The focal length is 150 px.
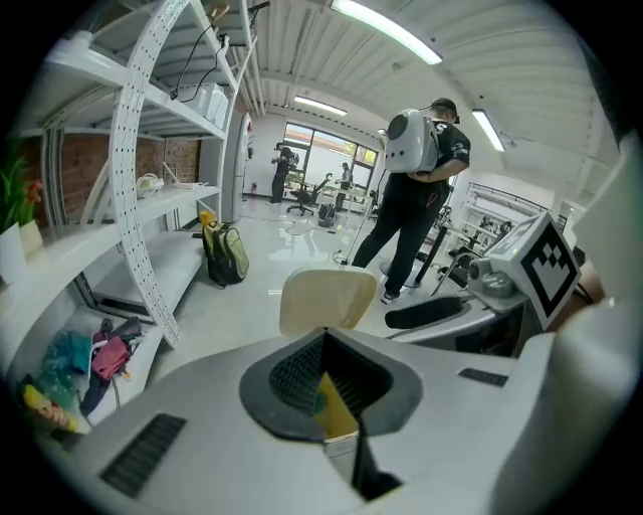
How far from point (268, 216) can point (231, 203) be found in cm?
85.6

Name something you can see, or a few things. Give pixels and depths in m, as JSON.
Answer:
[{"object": "backpack", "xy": [227, 253], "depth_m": 0.903}, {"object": "person", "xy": [398, 209], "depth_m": 0.996}]

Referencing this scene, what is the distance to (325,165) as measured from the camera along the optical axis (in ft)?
14.643

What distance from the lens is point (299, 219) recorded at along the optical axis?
288.9cm

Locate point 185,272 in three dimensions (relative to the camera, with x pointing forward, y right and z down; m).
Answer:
(0.694, -0.788, 0.094)

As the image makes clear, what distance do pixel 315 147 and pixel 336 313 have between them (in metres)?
5.222

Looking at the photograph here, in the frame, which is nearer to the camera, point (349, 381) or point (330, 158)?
point (349, 381)

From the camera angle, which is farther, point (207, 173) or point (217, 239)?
point (207, 173)

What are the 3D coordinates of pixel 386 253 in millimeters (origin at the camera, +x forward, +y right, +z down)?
(2231, 975, -28)

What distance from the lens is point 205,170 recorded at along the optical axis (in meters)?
1.495

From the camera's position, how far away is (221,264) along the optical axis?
0.899m

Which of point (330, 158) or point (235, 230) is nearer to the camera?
point (235, 230)

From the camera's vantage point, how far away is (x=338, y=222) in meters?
3.385

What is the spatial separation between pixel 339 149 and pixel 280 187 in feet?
8.009

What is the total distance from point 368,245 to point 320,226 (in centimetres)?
164.1

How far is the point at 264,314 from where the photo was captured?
84.5 cm

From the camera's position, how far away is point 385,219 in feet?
3.588

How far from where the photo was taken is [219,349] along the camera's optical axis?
573 mm
